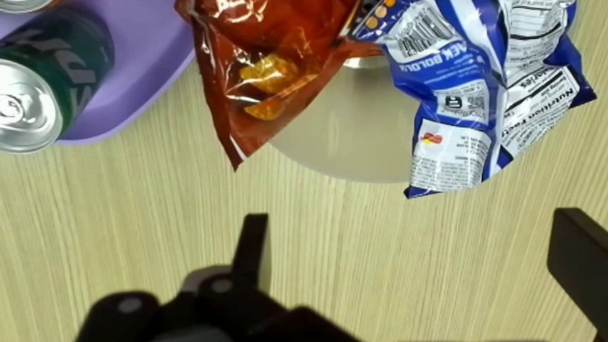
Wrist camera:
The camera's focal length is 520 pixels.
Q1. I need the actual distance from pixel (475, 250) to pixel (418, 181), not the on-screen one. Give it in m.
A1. 0.197m.

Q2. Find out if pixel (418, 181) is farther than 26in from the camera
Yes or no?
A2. No.

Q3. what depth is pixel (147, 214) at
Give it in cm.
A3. 43.4cm.

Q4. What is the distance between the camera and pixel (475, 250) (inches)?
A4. 18.2in.

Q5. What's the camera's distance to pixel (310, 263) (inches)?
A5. 18.3in.

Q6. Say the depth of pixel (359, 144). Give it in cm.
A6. 35.8cm.

